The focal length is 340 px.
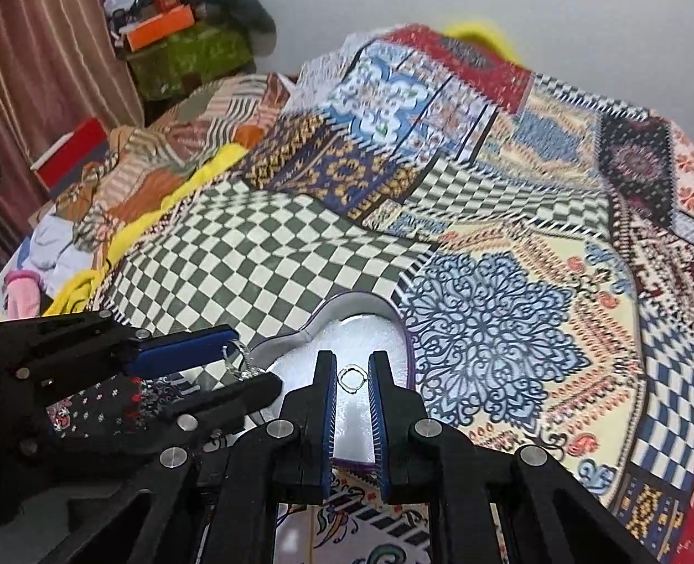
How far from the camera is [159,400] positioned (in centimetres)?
20.3

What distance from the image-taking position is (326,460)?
0.074 m

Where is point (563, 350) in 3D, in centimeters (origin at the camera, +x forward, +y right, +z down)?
(17.8, 13.4, 4.2)

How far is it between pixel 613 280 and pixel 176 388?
322 millimetres

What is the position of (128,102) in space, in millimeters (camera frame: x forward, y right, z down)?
(1263, -1082, -886)

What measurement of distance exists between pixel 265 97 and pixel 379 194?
0.664 m

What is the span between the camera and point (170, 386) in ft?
0.686

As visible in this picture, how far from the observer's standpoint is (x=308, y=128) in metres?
0.366

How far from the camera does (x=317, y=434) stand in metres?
0.080

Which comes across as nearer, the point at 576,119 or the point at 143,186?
the point at 576,119

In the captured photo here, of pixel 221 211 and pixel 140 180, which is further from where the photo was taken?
pixel 140 180

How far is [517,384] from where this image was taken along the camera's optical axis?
0.572 feet

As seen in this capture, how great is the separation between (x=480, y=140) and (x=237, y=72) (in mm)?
1487

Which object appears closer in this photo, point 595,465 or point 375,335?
point 595,465

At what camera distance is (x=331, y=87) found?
0.415 m

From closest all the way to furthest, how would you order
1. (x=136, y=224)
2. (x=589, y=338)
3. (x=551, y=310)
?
(x=589, y=338), (x=551, y=310), (x=136, y=224)

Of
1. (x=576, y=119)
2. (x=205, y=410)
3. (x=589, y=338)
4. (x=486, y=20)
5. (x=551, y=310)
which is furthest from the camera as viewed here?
(x=486, y=20)

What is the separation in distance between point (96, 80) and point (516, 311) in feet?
6.049

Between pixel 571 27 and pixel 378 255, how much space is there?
1.180 meters

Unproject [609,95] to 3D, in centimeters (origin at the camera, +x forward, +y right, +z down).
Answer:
(80.7, 93.1, -65.8)

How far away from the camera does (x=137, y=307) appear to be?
0.260 m

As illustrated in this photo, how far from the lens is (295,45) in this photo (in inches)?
50.02

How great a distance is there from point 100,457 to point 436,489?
99 millimetres
